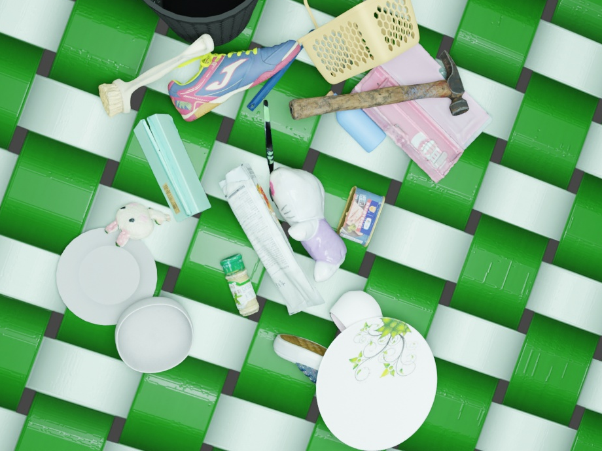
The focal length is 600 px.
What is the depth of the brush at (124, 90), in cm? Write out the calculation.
Edges: (102, 104), (213, 49)
True size parallel to the image plane ≈ 20.3 cm
Size in the image = sqrt((213 - 102)^2 + (104 - 49)^2) = 124 px
Distance from the camera = focal length * true size / size in the image = 600 * 20.3 / 124 = 98.2 cm
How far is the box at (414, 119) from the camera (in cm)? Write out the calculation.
Edges: (374, 68), (460, 157)
True size parallel to the image plane ≈ 22.9 cm
Size in the image = sqrt((460 - 374)^2 + (157 - 68)^2) = 124 px
Distance from the camera = focal length * true size / size in the image = 600 * 22.9 / 124 = 110.8 cm
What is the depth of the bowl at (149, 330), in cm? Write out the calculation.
Edges: (114, 334), (193, 334)
True size parallel to the image plane ≈ 13.7 cm
Size in the image = 193 - 114 = 79 px
Distance from the camera = focal length * true size / size in the image = 600 * 13.7 / 79 = 104.1 cm
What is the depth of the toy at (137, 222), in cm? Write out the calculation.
Edges: (116, 244), (161, 211)
True size parallel to the image plane ≈ 9.9 cm
Size in the image = sqrt((161 - 116)^2 + (244 - 211)^2) = 56 px
Distance from the camera = focal length * true size / size in the image = 600 * 9.9 / 56 = 106.1 cm
